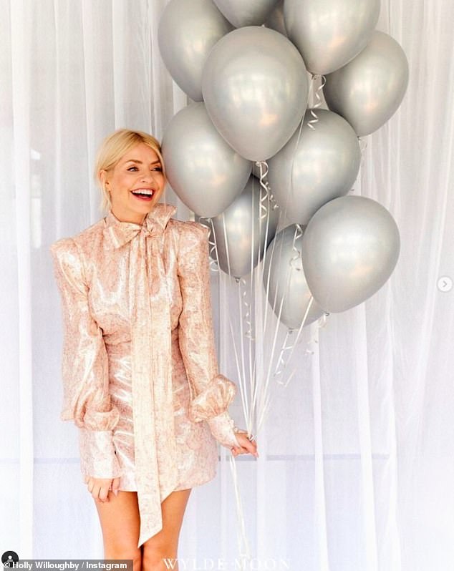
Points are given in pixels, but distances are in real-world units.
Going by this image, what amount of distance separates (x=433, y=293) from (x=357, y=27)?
902mm

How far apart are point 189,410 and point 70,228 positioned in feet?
2.27

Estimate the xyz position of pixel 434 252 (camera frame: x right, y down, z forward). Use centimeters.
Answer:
(61, -10, 209)

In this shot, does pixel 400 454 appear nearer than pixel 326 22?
No

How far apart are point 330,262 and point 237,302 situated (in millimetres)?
630

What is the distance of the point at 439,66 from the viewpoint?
2.07m

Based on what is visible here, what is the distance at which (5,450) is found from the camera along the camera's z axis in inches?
83.0

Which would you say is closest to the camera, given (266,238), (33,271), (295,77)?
(295,77)

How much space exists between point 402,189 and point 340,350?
51 cm

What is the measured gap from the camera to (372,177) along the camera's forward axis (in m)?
2.08

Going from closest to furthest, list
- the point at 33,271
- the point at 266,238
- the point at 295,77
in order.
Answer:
the point at 295,77 < the point at 266,238 < the point at 33,271

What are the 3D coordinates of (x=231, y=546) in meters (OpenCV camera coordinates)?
(0.01, 0.78, 2.12)

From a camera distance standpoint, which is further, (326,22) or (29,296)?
(29,296)

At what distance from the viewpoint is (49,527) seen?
2.11m

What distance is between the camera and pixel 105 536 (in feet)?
5.64

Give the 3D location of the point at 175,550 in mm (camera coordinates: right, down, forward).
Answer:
(-127, 657, 1755)

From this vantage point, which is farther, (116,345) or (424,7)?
(424,7)

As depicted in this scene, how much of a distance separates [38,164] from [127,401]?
79 cm

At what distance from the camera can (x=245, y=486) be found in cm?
216

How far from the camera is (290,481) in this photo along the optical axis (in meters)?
2.14

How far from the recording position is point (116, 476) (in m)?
1.66

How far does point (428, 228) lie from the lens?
2.10m

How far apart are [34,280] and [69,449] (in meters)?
0.51
